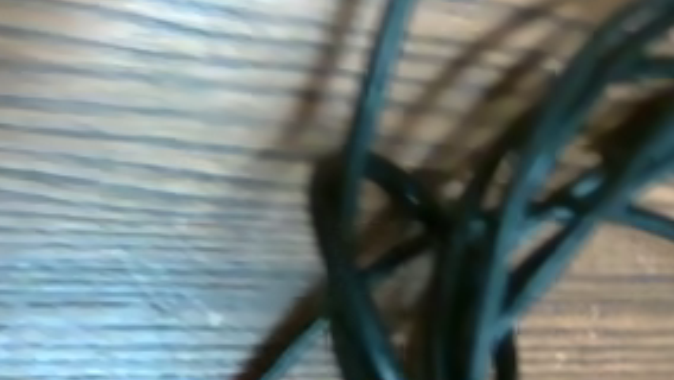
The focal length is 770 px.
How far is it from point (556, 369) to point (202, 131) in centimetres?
11.0

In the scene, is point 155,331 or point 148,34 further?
point 155,331

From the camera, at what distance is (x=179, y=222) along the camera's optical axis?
14.6cm

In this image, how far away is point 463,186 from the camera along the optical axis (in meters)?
0.167

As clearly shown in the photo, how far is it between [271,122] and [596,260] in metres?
0.089

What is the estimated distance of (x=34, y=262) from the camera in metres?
0.139

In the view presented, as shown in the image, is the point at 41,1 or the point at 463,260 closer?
the point at 41,1

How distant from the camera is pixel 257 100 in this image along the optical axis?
0.144 m

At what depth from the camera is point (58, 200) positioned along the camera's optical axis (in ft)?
0.447

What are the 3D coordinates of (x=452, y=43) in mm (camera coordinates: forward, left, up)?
(154, -22, 28)

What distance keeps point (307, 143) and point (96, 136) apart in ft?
0.132

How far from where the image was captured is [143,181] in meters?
0.141

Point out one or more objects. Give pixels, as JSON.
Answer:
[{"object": "coil", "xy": [608, 241]}]

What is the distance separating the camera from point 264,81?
0.143m

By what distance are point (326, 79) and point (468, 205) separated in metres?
0.036

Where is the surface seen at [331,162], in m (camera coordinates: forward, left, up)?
(0.154, 0.002, 0.005)

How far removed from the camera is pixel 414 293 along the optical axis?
0.564 ft

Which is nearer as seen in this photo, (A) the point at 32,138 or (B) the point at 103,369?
(A) the point at 32,138
